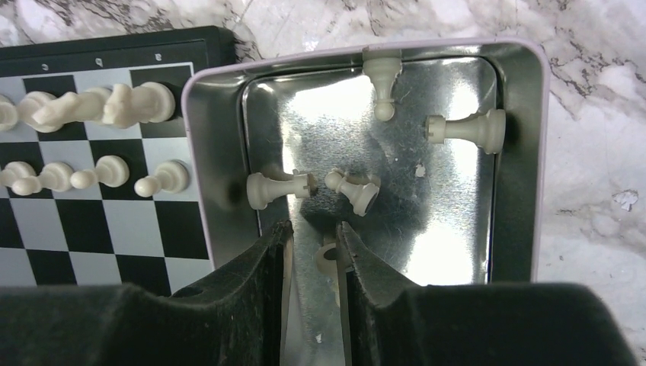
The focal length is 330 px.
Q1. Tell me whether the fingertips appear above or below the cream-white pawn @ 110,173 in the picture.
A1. below

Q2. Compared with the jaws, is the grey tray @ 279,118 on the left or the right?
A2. left

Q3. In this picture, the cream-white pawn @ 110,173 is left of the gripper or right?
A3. left

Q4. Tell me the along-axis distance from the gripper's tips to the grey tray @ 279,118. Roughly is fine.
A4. about 4 centimetres

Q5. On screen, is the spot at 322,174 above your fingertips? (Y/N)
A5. Y

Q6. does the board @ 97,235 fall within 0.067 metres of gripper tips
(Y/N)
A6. N

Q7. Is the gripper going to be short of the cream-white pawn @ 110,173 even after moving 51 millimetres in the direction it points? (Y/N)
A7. N

